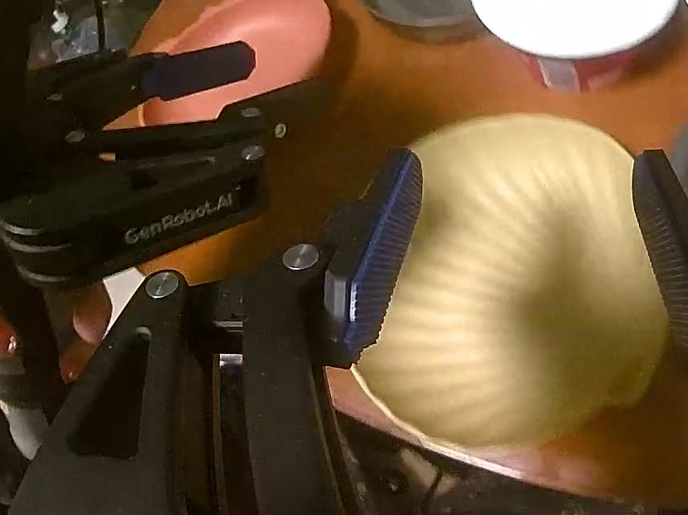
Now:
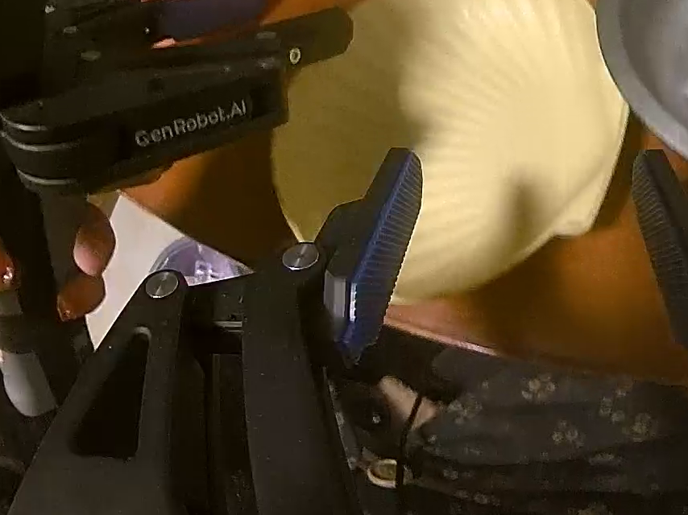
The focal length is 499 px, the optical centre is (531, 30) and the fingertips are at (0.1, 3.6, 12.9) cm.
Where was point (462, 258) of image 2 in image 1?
[508, 410]
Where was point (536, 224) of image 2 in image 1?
[584, 388]
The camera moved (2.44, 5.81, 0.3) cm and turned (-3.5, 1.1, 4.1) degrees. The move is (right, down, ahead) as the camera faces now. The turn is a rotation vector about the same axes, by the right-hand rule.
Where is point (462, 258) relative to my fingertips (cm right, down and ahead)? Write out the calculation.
In image 1: (508, 410)
Lens distortion: too large to triangulate
Depth: about 15.5 cm
Right of the camera: about -2.4 cm
Down from the camera: about 7.7 cm
Offset = (right, down, depth) - fingertips = (-2.4, 7.7, 15.5) - (0.1, 3.6, 12.9) = (-2.5, 4.1, 2.6) cm
Between the fingers? no
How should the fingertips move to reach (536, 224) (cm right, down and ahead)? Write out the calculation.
In image 1: (584, 388)
Lens distortion: too large to triangulate
Depth: about 16.4 cm
Right of the camera: about 0.1 cm
Down from the camera: about 6.7 cm
Offset = (right, down, depth) - fingertips = (0.1, 6.7, 16.4) - (0.1, 3.6, 12.9) = (0.0, 3.1, 3.5) cm
Between the fingers? no
